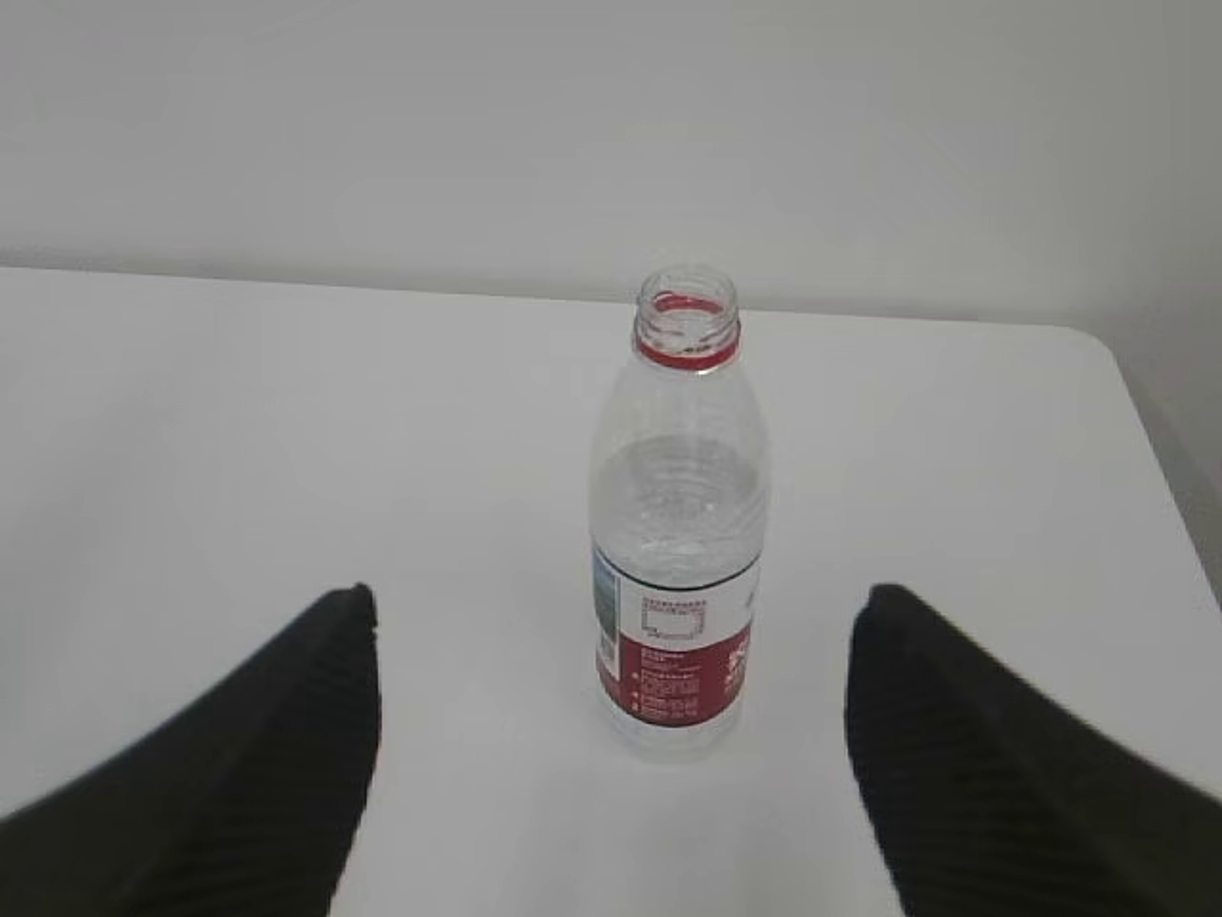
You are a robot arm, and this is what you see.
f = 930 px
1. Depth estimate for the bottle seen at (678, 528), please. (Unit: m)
0.301 m.
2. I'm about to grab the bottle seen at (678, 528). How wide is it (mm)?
60 mm.
